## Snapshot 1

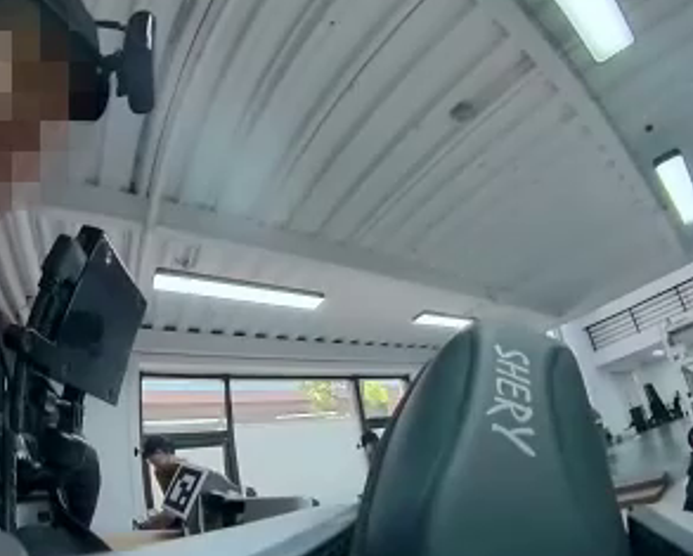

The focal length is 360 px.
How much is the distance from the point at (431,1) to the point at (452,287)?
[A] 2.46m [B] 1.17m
A
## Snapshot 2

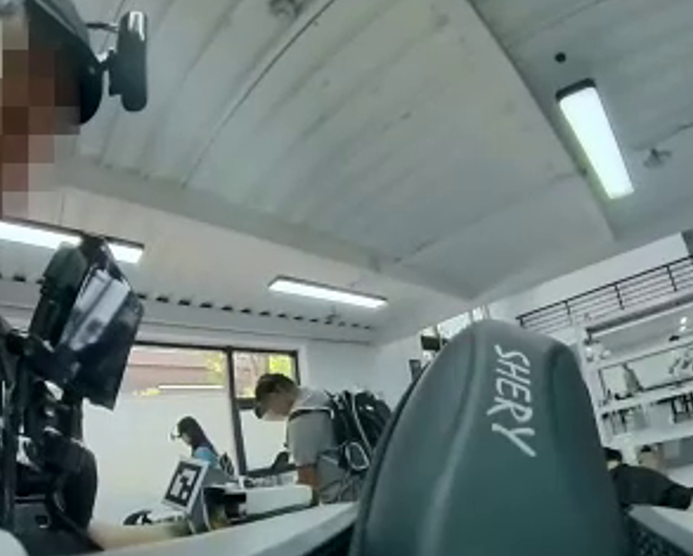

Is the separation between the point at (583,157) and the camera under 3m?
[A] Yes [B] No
A
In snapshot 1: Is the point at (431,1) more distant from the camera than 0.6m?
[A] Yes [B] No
A
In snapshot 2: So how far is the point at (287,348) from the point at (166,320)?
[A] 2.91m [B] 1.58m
B
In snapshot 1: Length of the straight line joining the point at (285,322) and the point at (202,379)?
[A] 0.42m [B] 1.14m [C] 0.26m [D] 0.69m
B
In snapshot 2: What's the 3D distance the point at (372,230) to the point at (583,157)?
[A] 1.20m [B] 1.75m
B
